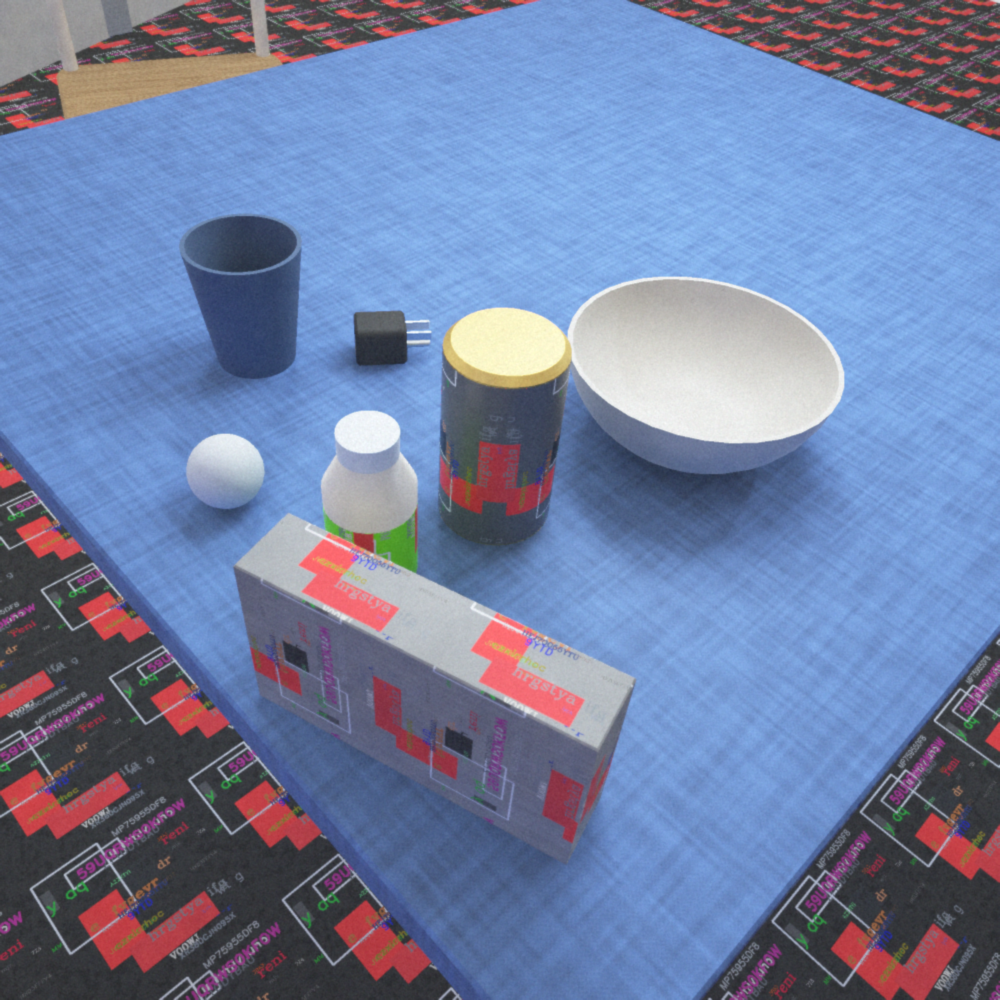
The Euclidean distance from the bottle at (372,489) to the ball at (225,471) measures one hundred twenty millimetres.
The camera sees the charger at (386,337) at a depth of six hundred twenty-six millimetres.
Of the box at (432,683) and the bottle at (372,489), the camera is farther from the bottle.
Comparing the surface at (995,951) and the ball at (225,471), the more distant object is the surface at (995,951).
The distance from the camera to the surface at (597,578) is five hundred twenty-one millimetres.
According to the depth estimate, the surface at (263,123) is nine hundred three millimetres from the camera.
